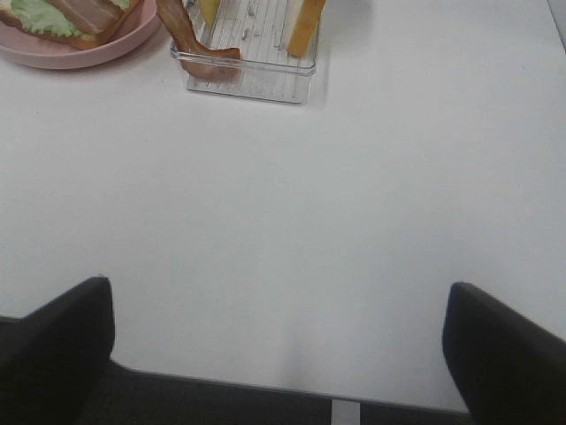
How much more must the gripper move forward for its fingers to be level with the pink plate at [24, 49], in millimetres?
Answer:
365 millimetres
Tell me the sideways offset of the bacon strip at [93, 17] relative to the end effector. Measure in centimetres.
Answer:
18 centimetres left
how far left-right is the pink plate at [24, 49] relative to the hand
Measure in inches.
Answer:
10 inches left
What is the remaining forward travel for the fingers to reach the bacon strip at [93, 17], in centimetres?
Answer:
37 centimetres
